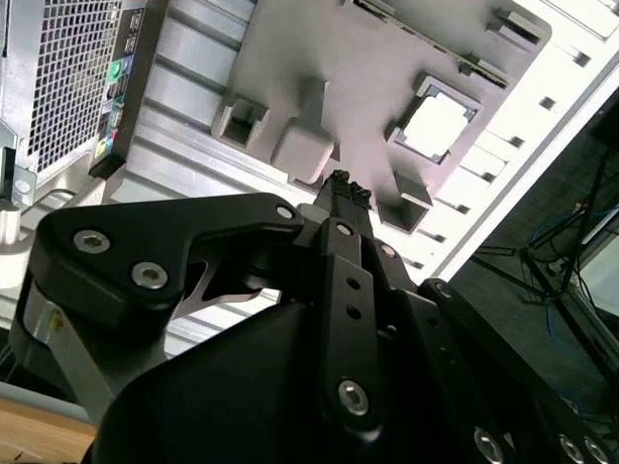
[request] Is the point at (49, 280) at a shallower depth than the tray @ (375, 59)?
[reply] Yes.
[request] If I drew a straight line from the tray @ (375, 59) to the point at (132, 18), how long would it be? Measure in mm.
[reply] It's about 187 millimeters.
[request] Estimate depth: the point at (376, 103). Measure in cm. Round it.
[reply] Maybe 34 centimeters.
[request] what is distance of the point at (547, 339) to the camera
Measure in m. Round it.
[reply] 1.64 meters or so.
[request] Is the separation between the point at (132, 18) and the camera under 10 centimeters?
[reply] No.
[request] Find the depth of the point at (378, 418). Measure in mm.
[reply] It's about 63 millimeters away.
